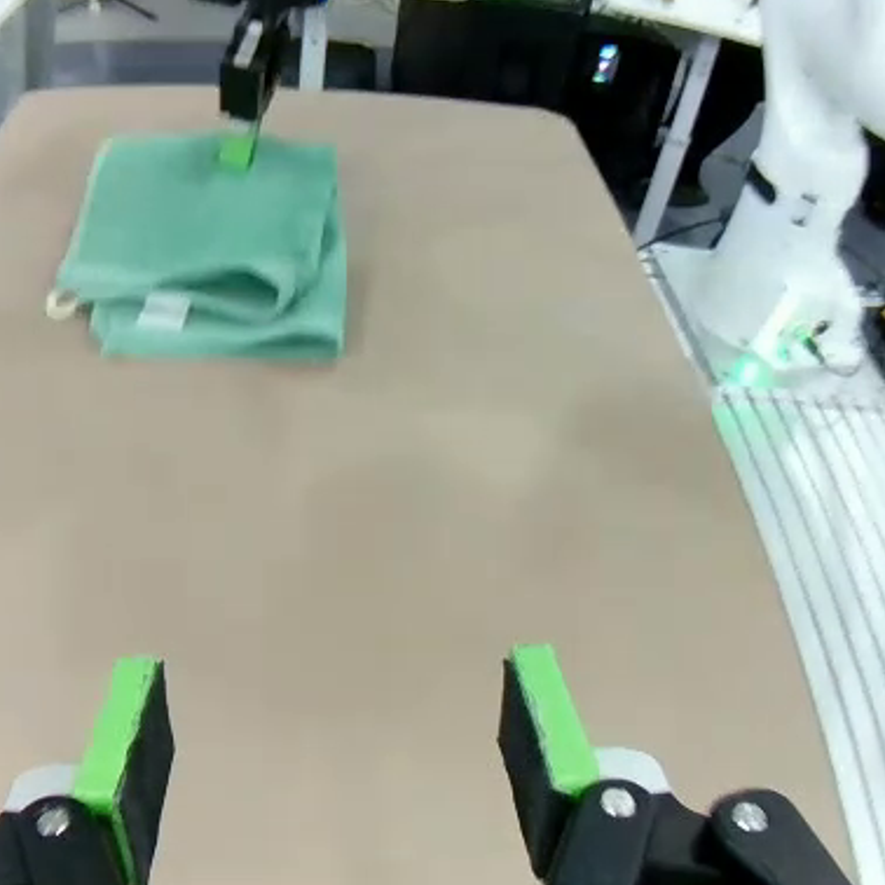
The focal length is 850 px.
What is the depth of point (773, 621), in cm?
45.0
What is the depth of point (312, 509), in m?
0.483
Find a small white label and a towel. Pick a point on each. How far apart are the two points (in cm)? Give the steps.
Small white label: pixel (167, 307), depth ≈ 57.0 cm
Towel: pixel (200, 258), depth ≈ 54.6 cm
Offset across the image ≈ 3.8 cm
Depth offset = 57.0 − 54.6 = 2.4 cm
Distance = √(offset across the image² + depth offset²) = √(3.8² + 2.4²) = 4.5 cm
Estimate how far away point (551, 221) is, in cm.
71.2
